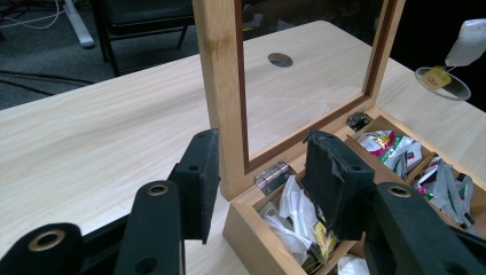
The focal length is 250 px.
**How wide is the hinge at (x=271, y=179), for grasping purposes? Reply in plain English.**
The estimated width of the hinge at (x=271, y=179) is 18mm.

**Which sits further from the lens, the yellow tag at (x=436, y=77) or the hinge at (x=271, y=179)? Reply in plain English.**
Seen from the camera, of the hinge at (x=271, y=179) and the yellow tag at (x=436, y=77) the further one is the yellow tag.

